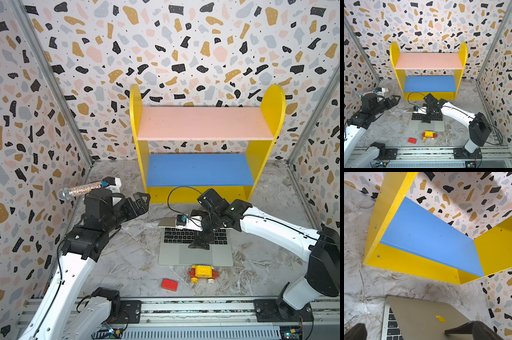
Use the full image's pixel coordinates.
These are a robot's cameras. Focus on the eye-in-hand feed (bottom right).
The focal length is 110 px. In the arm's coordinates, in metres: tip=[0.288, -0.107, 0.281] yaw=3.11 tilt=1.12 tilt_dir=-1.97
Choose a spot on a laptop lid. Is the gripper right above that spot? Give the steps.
Laptop lid: at (426, 326)
Spot straight below the gripper: (358, 332)
Error right in the picture: about 0.132 m
Error up in the picture: about 0.010 m
Picture right, in the arm's axes = (cos(yaw), sin(yaw)) = (cos(3.11), sin(3.11)) = (-1.000, 0.032)
Picture up, in the arm's axes = (-sin(yaw), cos(yaw)) = (-0.032, -1.000)
Move = error right * picture right + error up * picture up = 0.132 * (-1.000, 0.032) + 0.010 * (-0.032, -1.000) = (-0.132, -0.006) m
New position = tip + move = (0.288, -0.107) + (-0.132, -0.006) = (0.156, -0.113) m
Length of the move = sqrt((-0.132)^2 + (-0.006)^2) = 0.132 m
Lined up (within 0.02 m)? 0.132 >= 0.02, so no
